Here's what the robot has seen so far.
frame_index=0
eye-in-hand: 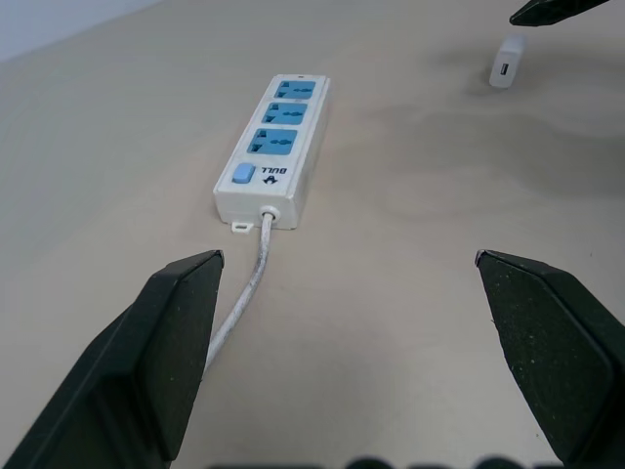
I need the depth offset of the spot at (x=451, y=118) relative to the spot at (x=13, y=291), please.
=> 107 mm
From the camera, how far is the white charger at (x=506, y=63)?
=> 378 mm
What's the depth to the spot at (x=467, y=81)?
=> 407 mm
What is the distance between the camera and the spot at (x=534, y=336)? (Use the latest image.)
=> 78 mm
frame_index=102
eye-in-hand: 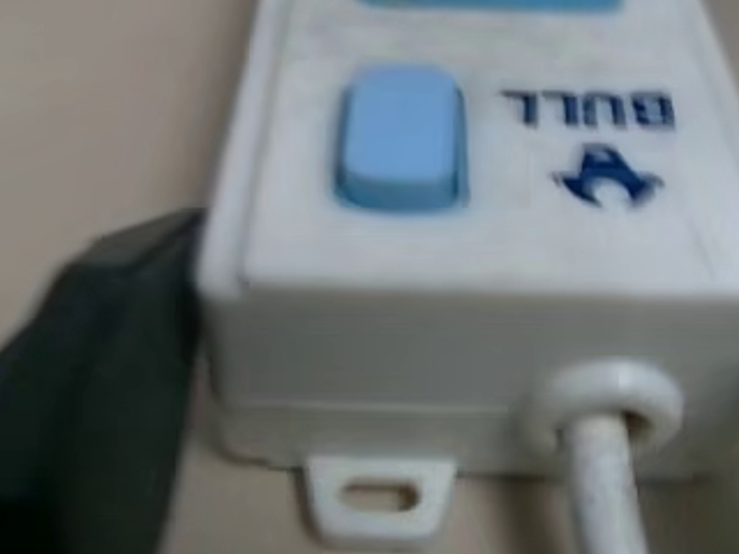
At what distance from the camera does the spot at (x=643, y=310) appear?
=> 82 mm
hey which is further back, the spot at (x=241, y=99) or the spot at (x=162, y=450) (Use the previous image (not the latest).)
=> The spot at (x=241, y=99)
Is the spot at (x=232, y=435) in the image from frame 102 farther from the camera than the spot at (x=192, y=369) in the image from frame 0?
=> Yes
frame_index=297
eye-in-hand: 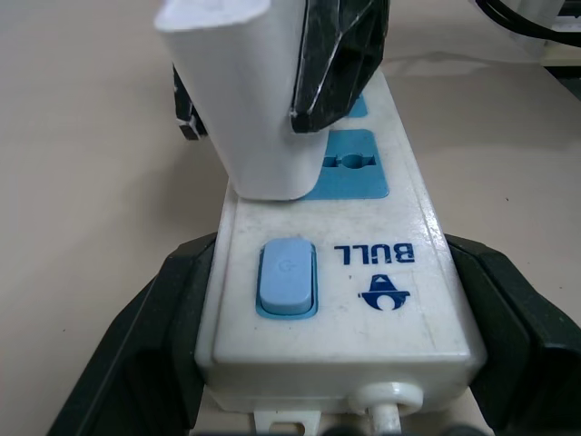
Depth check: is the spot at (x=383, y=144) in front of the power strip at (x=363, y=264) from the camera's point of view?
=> No
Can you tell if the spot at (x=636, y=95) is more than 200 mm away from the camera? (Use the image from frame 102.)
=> No
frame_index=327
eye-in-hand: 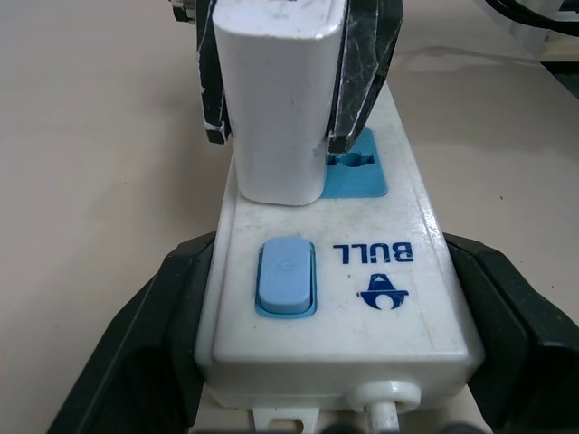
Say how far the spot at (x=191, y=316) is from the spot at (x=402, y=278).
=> 46 mm
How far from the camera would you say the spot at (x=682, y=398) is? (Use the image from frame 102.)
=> 90 mm
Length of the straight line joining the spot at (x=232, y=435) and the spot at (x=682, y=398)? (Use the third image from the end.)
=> 47 mm
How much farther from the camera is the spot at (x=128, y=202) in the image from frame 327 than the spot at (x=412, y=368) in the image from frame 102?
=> 49 mm
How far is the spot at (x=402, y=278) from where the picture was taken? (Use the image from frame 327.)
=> 79 mm
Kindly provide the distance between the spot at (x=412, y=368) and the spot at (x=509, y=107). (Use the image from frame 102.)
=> 30 mm
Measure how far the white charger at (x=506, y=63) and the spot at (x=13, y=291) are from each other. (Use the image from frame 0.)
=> 462 mm
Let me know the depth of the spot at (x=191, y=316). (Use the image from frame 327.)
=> 71 mm
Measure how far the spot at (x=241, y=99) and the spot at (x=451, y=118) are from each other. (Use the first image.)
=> 213 mm
